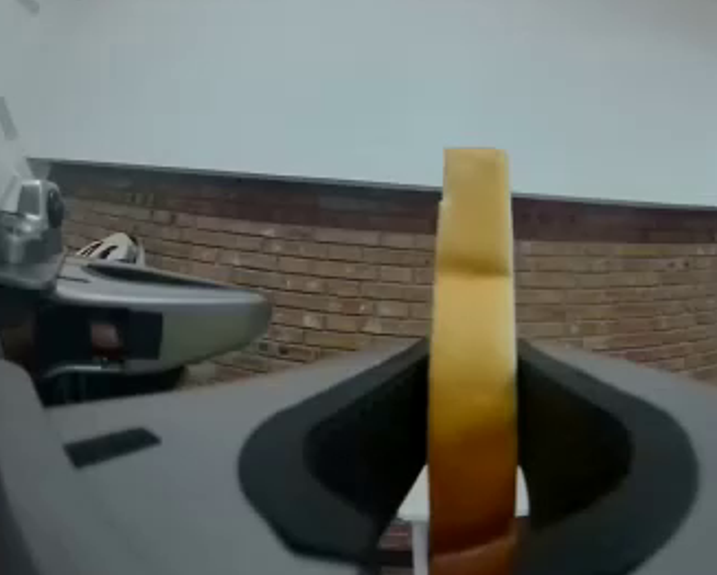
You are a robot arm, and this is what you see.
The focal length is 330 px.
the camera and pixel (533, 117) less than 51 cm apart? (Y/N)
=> N
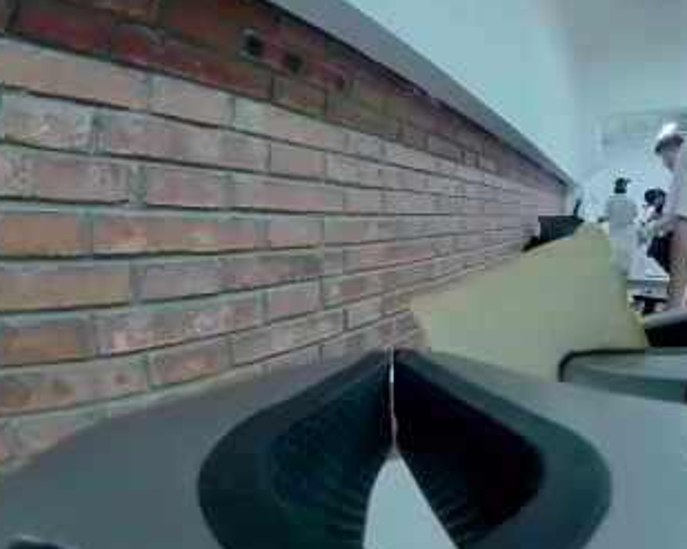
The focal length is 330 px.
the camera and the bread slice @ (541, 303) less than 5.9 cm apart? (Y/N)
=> N
